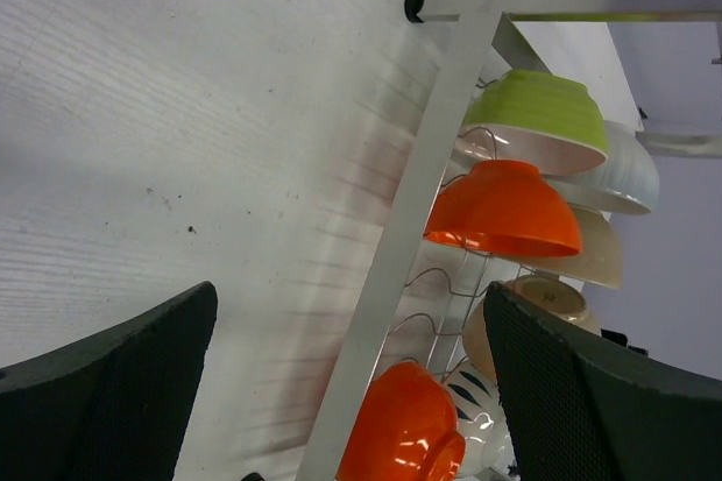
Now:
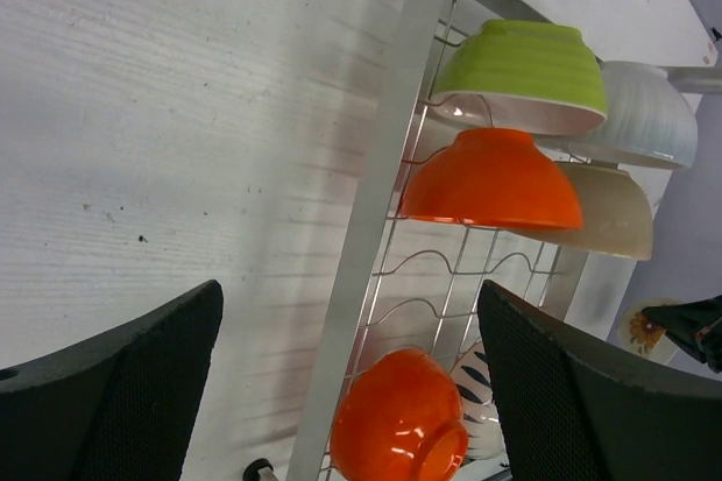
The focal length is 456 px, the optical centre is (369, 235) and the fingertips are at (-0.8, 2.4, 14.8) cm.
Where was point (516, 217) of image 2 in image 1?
[531, 234]
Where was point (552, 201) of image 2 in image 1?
[560, 223]
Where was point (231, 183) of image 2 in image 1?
[275, 185]
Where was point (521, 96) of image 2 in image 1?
[541, 132]
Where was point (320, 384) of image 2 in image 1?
[338, 390]
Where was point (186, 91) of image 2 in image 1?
[253, 94]
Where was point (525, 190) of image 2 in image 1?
[538, 212]
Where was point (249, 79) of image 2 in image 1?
[305, 92]
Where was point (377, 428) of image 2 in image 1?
[383, 437]
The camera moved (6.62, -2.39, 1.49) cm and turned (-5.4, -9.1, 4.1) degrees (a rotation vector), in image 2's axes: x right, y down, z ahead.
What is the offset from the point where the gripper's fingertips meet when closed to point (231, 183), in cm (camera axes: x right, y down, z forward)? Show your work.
Same point in image 1: (275, 185)
Lens distortion: small
Corrected for the turn = (275, 185) rotated by (5.4, 9.1, -4.1) degrees = (343, 147)
Shift in x = 343 - 231 = 112 px
Pixels from centre = 343 - 369 = -26 px
Depth = (focal length * move right - pixels from centre * move ahead) / shift = (456 * 6.62 - (-26) * 1.49) / 112 = (3018.72 - (-38.74)) / 112 = 3057.46 / 112 = 27.3 cm
Right of the camera = (x - centre x) * depth / focal length = (231 - 369) * 27.3 / 456 = -8.3 cm
Down from the camera = (y - centre y) * depth / focal length = (183 - 235) * 27.3 / 456 = -3.1 cm
Offset = (right, down, depth) - fingertips = (-8.3, -3.1, 27.3) - (-0.8, 2.4, 14.8) = (-7.5, -5.5, 12.5) cm
Would the fingertips close on that exact spot? no
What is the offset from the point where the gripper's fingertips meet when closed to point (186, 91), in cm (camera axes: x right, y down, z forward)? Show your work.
Same point in image 1: (253, 94)
Lens distortion: small
Corrected for the turn = (253, 94) rotated by (5.4, 9.1, -4.1) degrees = (314, 57)
Shift in x = 314 - 186 = 128 px
Pixels from centre = 314 - 369 = -55 px
Depth = (focal length * move right - pixels from centre * move ahead) / shift = (456 * 6.62 - (-55) * 1.49) / 128 = (3018.72 - (-81.95)) / 128 = 3100.67 / 128 = 24.2 cm
Right of the camera = (x - centre x) * depth / focal length = (186 - 369) * 24.2 / 456 = -9.7 cm
Down from the camera = (y - centre y) * depth / focal length = (91 - 235) * 24.2 / 456 = -7.6 cm
Offset = (right, down, depth) - fingertips = (-9.7, -7.6, 24.2) - (-0.8, 2.4, 14.8) = (-8.9, -10.0, 9.4) cm
Would the fingertips close on that exact spot? no
